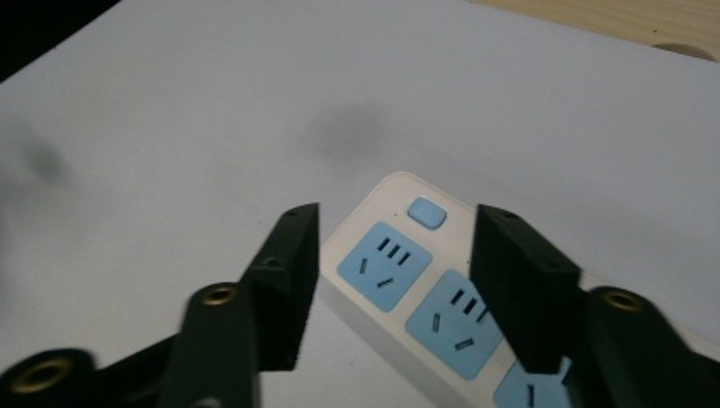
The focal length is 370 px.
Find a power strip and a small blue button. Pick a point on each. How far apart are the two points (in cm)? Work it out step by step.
Power strip: pixel (398, 291), depth ≈ 16.4 cm
Small blue button: pixel (427, 211), depth ≈ 18.0 cm
Difference in the image plane ≈ 3.9 cm
Depth difference = 18.0 - 16.4 = 1.6 cm
Distance = √(difference in the image plane² + depth difference²) = √(3.9² + 1.6²) = 4.2 cm
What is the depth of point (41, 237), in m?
0.283
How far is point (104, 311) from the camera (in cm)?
23.3
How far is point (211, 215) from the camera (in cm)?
25.1
